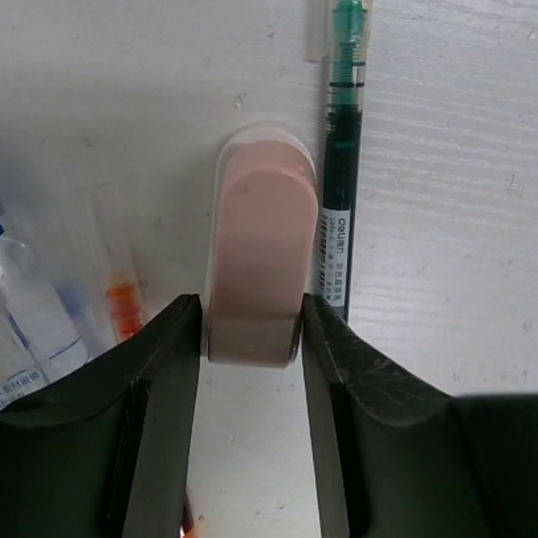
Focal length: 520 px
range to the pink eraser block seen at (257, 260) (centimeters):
10.9
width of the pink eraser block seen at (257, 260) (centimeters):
2.2
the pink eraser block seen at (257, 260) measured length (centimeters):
6.4
